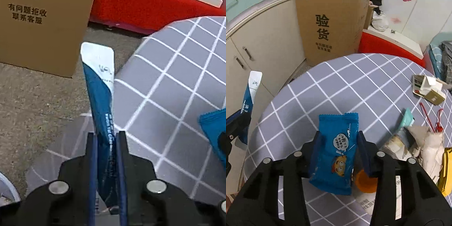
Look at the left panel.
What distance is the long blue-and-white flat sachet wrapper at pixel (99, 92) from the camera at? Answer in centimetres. 13.0 centimetres
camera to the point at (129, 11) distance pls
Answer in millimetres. 1168 millimetres
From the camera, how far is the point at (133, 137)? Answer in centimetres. 17.5 centimetres
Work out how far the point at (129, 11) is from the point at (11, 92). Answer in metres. 0.711 metres
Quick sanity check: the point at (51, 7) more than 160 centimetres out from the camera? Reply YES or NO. NO
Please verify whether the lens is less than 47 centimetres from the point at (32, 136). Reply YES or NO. NO
